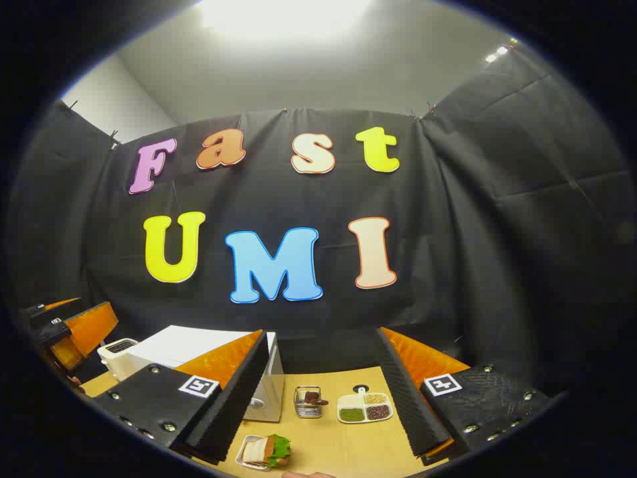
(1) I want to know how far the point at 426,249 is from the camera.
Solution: Roughly 79.5 cm
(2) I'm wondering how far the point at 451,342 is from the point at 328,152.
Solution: Roughly 106.1 cm
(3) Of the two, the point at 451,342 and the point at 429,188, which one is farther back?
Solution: The point at 429,188
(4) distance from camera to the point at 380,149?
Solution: Roughly 87.7 cm
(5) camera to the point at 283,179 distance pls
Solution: Roughly 80.6 cm
